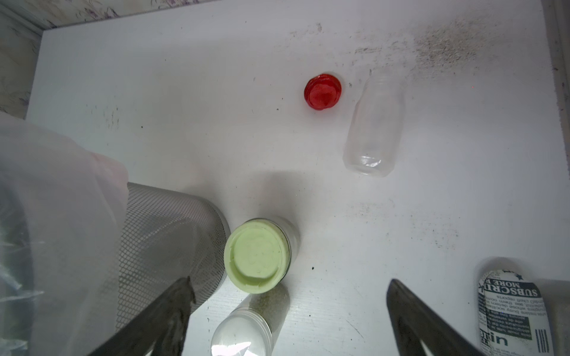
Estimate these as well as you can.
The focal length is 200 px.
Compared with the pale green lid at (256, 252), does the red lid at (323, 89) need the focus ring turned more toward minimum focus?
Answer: no
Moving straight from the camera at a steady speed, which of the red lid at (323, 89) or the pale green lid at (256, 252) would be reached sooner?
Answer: the pale green lid
